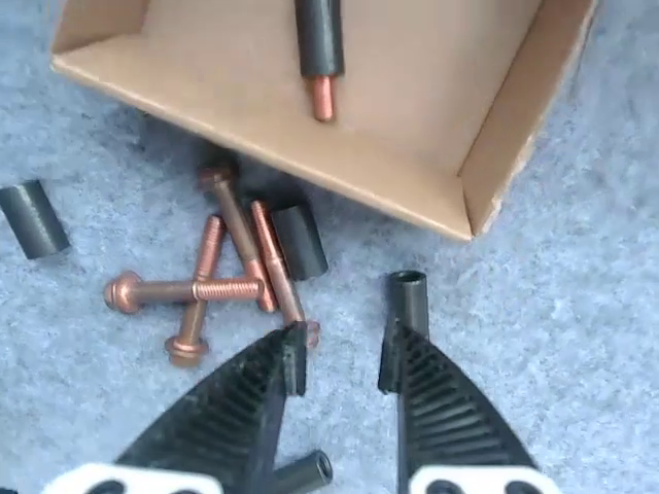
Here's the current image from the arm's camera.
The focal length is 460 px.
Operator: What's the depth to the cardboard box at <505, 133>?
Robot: 17.2 cm.
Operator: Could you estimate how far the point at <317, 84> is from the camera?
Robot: 18.4 cm.
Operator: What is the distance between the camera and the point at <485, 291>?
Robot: 22.0 cm.
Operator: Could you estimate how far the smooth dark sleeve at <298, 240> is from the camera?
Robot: 20.0 cm.
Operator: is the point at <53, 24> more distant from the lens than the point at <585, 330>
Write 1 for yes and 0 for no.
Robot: 0
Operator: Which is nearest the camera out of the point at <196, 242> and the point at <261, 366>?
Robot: The point at <261, 366>.
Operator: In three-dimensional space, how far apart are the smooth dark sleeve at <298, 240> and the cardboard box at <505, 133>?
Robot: 9.3 cm.
